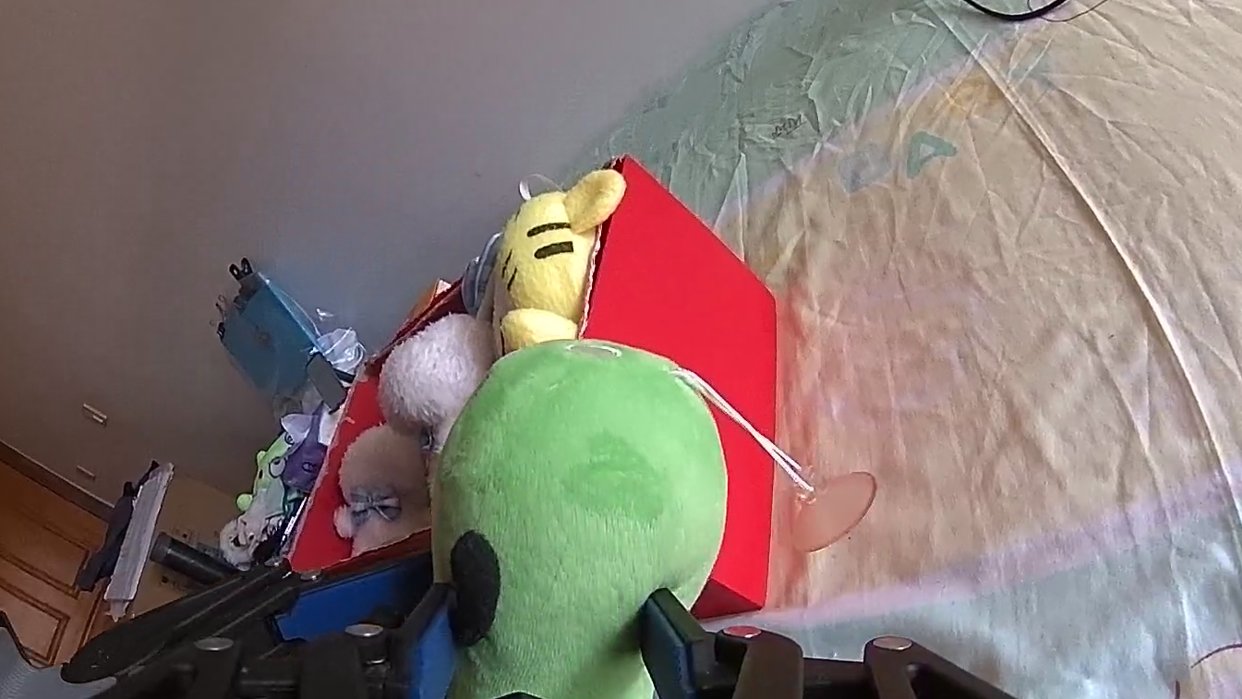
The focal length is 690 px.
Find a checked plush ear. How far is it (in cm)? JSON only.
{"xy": [598, 192], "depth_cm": 29.2}
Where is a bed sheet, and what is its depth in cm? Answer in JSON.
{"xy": [1019, 242], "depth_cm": 26.0}
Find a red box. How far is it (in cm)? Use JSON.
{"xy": [670, 292], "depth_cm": 31.2}
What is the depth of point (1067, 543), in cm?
19.0
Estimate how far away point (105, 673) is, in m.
0.167
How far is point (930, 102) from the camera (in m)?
0.348
